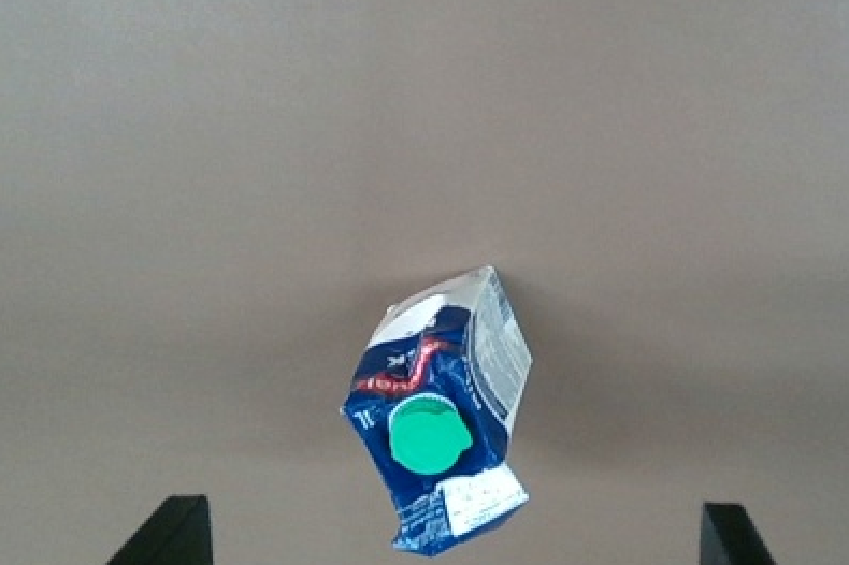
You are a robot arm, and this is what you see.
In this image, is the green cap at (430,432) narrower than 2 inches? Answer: yes
